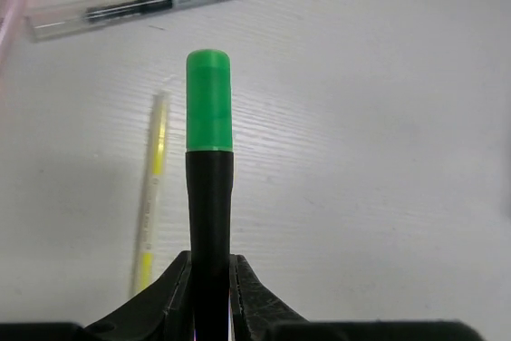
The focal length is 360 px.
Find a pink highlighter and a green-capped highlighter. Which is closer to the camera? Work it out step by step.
Pink highlighter: at (14, 13), depth: about 19.3 cm
Green-capped highlighter: at (209, 123), depth: about 11.3 cm
Depths: 11.3 < 19.3
Answer: green-capped highlighter
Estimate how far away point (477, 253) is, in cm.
34.5
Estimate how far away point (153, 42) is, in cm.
22.2
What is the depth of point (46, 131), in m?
0.201
